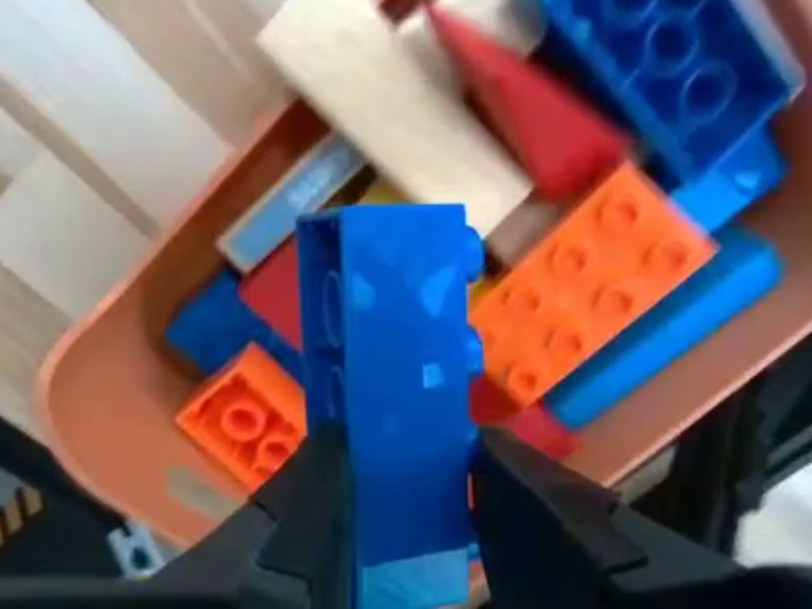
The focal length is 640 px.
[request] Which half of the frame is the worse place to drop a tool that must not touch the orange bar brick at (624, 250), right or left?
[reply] right
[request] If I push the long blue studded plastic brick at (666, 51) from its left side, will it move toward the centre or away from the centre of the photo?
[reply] away from the centre
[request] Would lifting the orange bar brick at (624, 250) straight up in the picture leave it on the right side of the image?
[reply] yes
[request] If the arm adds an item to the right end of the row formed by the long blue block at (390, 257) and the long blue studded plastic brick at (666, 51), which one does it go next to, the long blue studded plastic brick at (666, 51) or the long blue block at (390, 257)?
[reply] the long blue studded plastic brick
